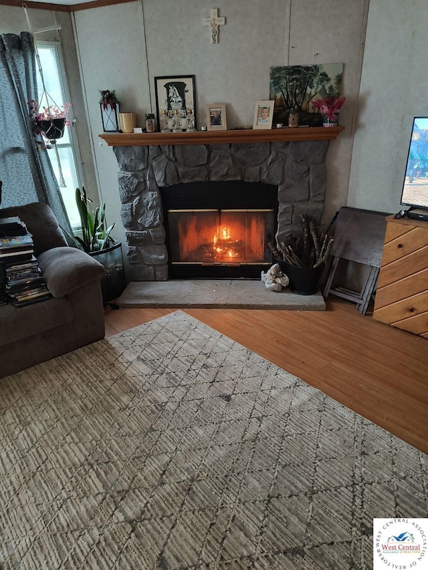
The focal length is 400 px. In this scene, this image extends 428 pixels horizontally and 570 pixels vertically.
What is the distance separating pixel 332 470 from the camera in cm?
175

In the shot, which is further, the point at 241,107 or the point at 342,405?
the point at 241,107

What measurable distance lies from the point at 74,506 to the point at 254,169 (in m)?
2.65

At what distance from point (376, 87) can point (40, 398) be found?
301cm

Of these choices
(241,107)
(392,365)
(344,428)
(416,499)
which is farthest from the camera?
(241,107)

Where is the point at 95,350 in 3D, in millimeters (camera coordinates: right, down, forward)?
(-793, 441, 2719)

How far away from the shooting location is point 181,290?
3.53 m

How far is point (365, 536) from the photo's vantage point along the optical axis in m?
1.47

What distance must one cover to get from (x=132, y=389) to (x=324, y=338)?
133 centimetres

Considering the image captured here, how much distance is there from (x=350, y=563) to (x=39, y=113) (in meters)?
3.41

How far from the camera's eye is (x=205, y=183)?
11.4 feet

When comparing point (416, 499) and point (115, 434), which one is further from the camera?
point (115, 434)

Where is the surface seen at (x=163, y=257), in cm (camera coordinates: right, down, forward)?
(-46, -25, 369)

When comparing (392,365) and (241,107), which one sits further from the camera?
(241,107)

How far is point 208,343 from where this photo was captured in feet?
9.07

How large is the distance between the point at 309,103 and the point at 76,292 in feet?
7.15

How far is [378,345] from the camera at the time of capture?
2676 millimetres

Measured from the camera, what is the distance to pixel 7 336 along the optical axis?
2369 millimetres

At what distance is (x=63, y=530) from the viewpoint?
1.53m

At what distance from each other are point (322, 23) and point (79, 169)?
2262 millimetres

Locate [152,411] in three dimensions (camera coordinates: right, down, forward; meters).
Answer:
(-0.33, 0.67, 2.14)

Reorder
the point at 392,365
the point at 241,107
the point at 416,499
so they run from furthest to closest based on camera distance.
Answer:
the point at 241,107
the point at 392,365
the point at 416,499

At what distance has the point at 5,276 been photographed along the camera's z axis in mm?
2471
